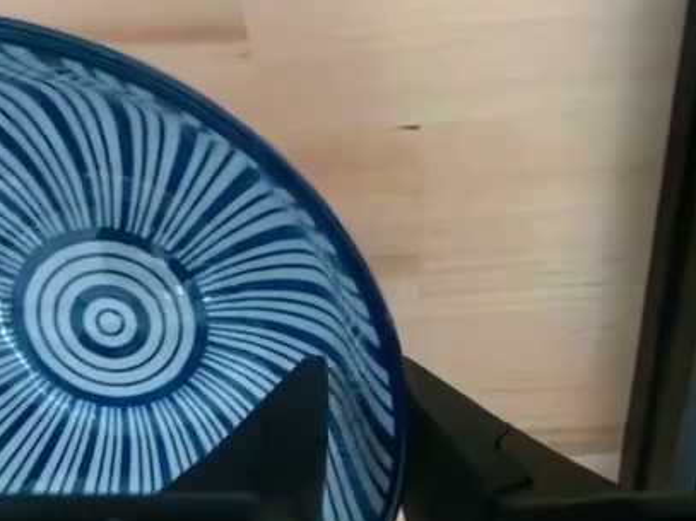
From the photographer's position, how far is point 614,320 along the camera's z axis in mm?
151

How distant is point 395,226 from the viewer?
0.141 m

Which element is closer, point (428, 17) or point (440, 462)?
point (440, 462)

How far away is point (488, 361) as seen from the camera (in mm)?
152

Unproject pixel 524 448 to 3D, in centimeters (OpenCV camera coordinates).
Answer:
(2.2, 2.4, 6.9)

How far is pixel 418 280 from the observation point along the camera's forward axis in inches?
5.70

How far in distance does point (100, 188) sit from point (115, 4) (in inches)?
1.67

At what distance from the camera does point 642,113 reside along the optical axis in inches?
5.41

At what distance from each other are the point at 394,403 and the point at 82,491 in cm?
8.8

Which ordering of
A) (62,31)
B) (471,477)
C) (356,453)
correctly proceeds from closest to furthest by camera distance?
(471,477), (356,453), (62,31)

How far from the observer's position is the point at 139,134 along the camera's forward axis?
11.1 cm

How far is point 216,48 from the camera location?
0.126m

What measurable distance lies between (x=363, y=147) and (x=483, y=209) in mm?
34

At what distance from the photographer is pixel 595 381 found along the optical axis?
0.512 ft

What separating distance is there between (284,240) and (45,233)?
54 millimetres

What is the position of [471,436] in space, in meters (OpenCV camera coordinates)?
(0.016, 0.023, 0.072)

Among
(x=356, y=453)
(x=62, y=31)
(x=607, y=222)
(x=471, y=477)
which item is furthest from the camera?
(x=607, y=222)

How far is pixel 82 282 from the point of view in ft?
0.416

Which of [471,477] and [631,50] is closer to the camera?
[471,477]

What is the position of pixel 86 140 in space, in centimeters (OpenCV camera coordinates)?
(-5.3, -2.4, 11.0)

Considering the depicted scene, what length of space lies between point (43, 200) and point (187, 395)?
0.057 metres

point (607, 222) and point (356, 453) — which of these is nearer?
point (356, 453)

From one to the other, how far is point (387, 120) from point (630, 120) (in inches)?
2.30
